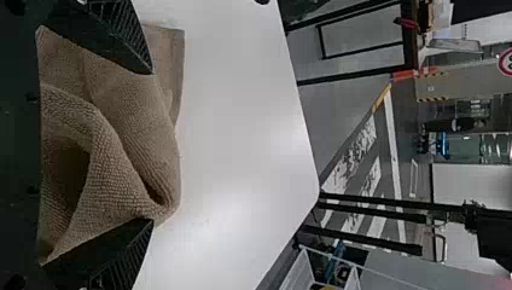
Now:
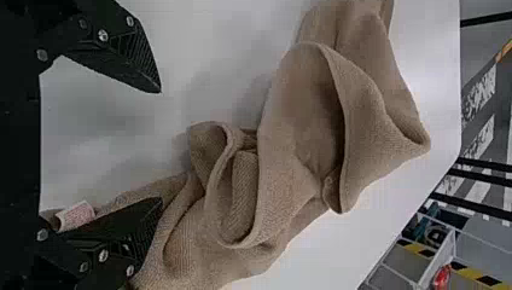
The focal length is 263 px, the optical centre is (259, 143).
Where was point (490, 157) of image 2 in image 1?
[382, 193]
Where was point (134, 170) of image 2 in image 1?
out of view
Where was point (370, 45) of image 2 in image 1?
[124, 77]
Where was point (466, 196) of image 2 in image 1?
[368, 231]
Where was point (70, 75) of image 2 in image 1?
out of view
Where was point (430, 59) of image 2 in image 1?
[263, 102]
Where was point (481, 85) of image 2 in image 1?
[365, 131]
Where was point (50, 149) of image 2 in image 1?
out of view
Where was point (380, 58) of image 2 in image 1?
[135, 92]
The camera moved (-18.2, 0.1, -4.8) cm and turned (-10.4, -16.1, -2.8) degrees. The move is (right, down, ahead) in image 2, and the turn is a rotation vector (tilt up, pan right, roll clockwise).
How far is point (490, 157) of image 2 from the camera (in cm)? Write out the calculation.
In image 1: (382, 193)
Lens distortion: small
Without the rotation = (382, 193) rotated by (10.4, 16.1, 2.8) degrees = (482, 158)
Shift in x = 482 − 490 = -8 px, too small to triangulate
Estimated depth ≈ 384.9 cm
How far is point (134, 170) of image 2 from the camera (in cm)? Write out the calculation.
In image 1: out of view, so can't triangulate
Estimated depth ≈ 22.3 cm
